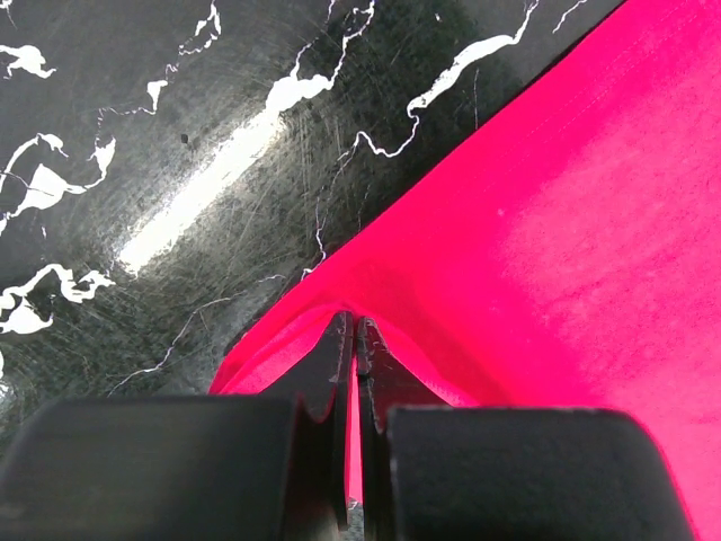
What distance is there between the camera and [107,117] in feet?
0.565

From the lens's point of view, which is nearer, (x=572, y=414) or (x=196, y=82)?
(x=572, y=414)

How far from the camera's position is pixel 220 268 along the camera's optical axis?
192 millimetres

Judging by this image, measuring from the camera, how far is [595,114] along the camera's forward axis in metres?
0.175

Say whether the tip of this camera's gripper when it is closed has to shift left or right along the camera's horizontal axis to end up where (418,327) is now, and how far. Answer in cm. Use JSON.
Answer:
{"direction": "right", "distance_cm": 2.8}

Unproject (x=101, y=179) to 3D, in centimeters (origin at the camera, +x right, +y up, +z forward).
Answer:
(-10.7, 3.9, 17.9)

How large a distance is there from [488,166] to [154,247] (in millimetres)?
145

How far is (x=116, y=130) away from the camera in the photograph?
0.174 meters

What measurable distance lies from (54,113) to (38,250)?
0.058 metres

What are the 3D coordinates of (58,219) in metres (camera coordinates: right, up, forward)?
(-0.128, 0.023, 0.183)

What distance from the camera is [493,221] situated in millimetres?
188

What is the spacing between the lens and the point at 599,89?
17.2cm

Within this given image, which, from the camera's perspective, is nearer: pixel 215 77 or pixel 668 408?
pixel 215 77

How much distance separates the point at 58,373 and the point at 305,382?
176 millimetres

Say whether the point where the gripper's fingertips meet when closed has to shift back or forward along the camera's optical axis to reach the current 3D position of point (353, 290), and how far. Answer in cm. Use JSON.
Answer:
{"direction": "forward", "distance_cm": 4.4}

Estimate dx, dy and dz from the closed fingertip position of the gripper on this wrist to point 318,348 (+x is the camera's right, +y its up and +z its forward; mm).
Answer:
(-9, 0, -38)

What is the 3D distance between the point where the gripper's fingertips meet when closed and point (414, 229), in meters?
0.059

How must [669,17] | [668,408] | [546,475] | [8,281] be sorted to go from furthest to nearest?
[668,408] > [8,281] > [669,17] > [546,475]

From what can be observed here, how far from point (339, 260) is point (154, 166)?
85 millimetres

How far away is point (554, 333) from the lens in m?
0.205

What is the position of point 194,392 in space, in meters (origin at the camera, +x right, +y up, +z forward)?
(-0.080, -0.057, 0.209)

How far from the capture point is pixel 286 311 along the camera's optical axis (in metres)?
0.194

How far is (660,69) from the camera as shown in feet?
0.561

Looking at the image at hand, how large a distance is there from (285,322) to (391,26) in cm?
12.7

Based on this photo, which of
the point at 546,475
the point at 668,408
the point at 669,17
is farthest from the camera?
the point at 668,408

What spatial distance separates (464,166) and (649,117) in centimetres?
7.7
